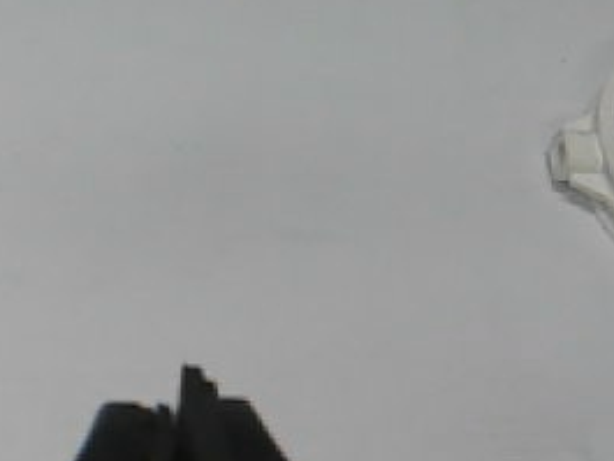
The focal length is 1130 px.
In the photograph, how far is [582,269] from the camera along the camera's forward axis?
39.6cm

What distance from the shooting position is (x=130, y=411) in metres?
0.12

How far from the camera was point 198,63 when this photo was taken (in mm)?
412

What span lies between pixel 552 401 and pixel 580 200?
0.265 feet

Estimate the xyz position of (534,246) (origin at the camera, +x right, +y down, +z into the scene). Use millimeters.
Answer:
(76, 5, 396)

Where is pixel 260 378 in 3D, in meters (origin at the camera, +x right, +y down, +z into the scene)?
(-0.014, 0.045, 0.349)

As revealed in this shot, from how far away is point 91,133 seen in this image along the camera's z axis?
0.39m

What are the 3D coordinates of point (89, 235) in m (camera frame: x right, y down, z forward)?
(-0.071, 0.002, 0.364)

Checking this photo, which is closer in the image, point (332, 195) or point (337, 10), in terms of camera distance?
point (332, 195)

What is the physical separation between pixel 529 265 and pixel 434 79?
0.08m

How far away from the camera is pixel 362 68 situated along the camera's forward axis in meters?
0.43

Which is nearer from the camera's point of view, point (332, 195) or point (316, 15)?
point (332, 195)

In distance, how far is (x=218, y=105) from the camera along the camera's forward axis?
40.4 cm

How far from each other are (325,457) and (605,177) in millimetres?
143

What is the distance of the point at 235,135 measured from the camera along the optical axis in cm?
39.8

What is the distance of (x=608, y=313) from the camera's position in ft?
1.27

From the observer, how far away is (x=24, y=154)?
1.235 ft

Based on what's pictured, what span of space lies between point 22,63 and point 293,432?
164 mm

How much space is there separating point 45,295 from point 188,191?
2.47 inches

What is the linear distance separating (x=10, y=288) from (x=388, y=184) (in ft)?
0.44
